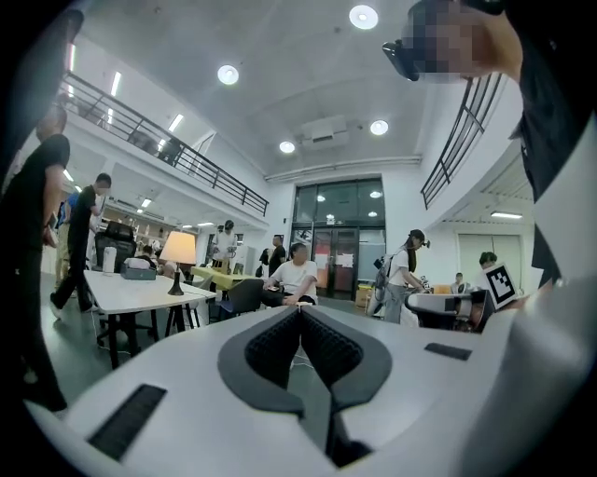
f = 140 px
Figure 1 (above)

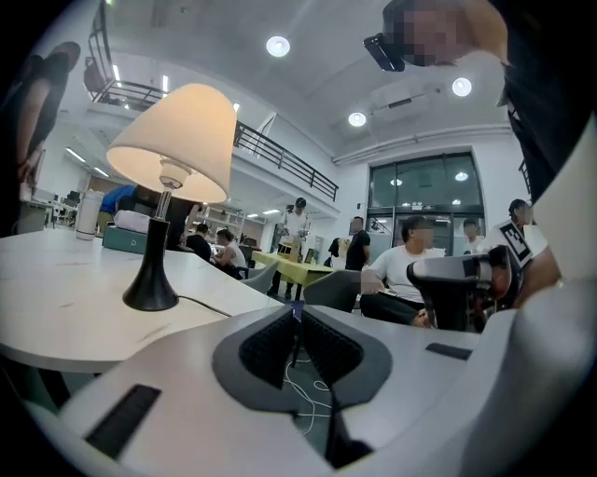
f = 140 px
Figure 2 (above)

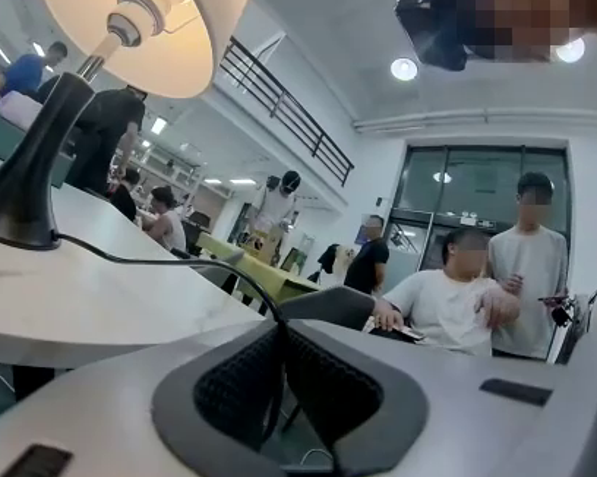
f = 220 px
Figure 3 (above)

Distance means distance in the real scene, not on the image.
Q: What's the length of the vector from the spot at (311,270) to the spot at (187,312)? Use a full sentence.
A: A string stretched from the spot at (311,270) to the spot at (187,312) would measure 5.26 m.
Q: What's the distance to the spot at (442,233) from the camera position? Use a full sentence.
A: The range from the camera to the spot at (442,233) is 4.01 m.
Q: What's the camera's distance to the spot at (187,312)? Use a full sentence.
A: The z-distance from the camera to the spot at (187,312) is 0.17 m.
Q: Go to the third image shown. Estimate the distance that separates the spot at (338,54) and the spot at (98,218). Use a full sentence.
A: The actual distance between the spot at (338,54) and the spot at (98,218) is close to 5.86 m.
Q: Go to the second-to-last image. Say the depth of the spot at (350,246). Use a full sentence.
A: Judging by eye, the spot at (350,246) is 2.41 m from the camera.
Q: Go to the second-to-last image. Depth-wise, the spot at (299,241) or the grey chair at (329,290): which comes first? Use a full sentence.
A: Comparing the spot at (299,241) with the grey chair at (329,290), the nearer to the camera is the grey chair at (329,290).
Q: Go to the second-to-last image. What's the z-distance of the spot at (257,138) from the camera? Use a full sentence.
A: The distance between the lens and the spot at (257,138) is 3.40 m.
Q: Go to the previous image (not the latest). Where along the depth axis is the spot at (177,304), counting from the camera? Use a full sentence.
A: Along the camera's viewing axis, the spot at (177,304) is 0.18 m out.
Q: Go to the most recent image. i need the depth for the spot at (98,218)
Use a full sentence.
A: The distance between the lens and the spot at (98,218) is 0.33 m.
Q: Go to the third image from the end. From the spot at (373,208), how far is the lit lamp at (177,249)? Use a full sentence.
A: The vector from the spot at (373,208) to the lit lamp at (177,249) has a length of 5.51 m.
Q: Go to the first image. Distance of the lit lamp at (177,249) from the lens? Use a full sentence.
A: The distance from the camera to the lit lamp at (177,249) is 0.65 m.
